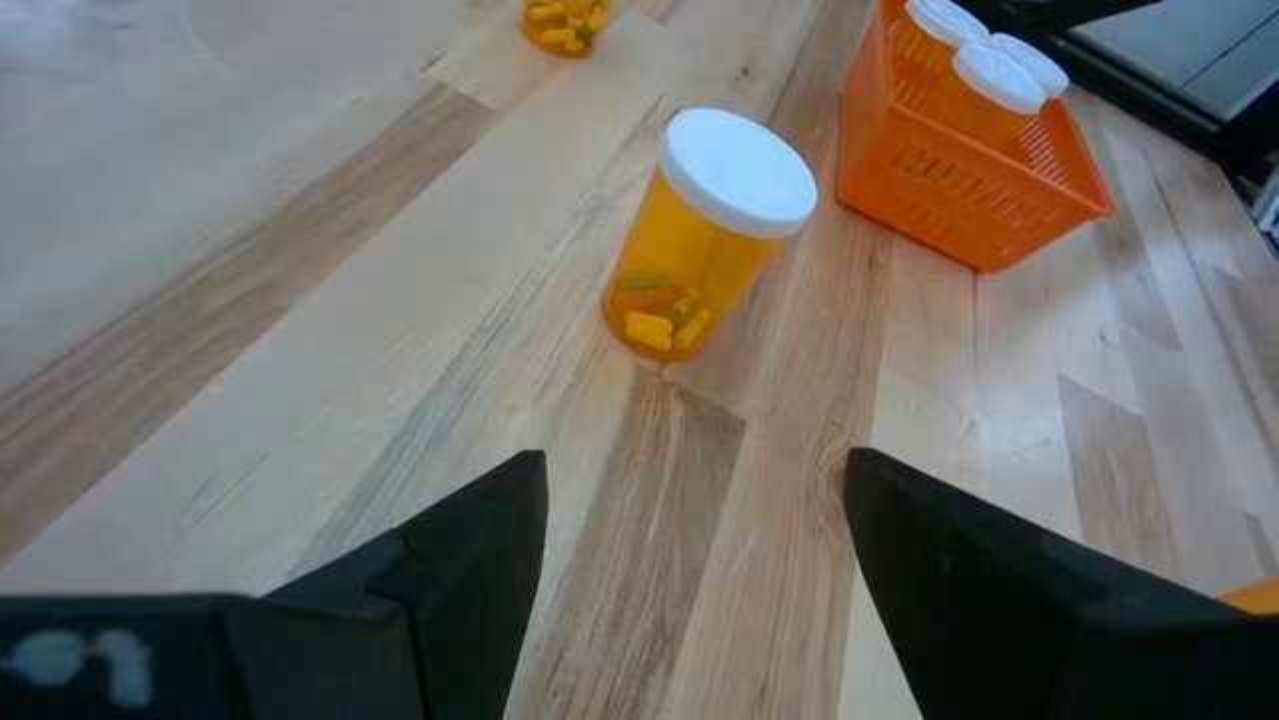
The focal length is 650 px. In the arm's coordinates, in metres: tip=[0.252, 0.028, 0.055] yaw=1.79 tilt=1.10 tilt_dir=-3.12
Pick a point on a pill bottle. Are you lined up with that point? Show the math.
Pill bottle: at (730, 199)
Going straight down, the gripper lands at: (588, 614)
Error right in the picture ≈ 0.011 m
Error up in the picture ≈ 0.080 m
Picture right, in the arm's axes = (cos(yaw), sin(yaw)) = (cos(1.79), sin(1.79)) = (-0.217, 0.976)
Picture up, in the arm's axes = (-sin(yaw), cos(yaw)) = (-0.976, -0.217)
Move = error right × picture right + error up × picture up = 0.011 × (-0.217, 0.976) + 0.080 × (-0.976, -0.217) = (-0.080, -0.007) m
Target = tip + move = (0.252, 0.028) + (-0.080, -0.007) = (0.172, 0.021) m
Length of the move = √((-0.080)² + (-0.007)²) = 0.080 m
Lined up (within 0.02 m)? 0.080 ≥ 0.02, so no
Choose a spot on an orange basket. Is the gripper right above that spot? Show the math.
Orange basket: at (984, 201)
Going straight down, the gripper lands at: (588, 614)
Error right in the picture ≈ 0.153 m
Error up in the picture ≈ 0.182 m
Picture right, in the arm's axes = (cos(yaw), sin(yaw)) = (cos(1.79), sin(1.79)) = (-0.217, 0.976)
Picture up, in the arm's axes = (-sin(yaw), cos(yaw)) = (-0.976, -0.217)
Move = error right × picture right + error up × picture up = 0.153 × (-0.217, 0.976) + 0.182 × (-0.976, -0.217) = (-0.211, 0.110) m
Target = tip + move = (0.252, 0.028) + (-0.211, 0.110) = (0.041, 0.138) m
Length of the move = √((-0.211)² + 0.110²) = 0.238 m
Lined up (within 0.02 m)? 0.238 ≥ 0.02, so no
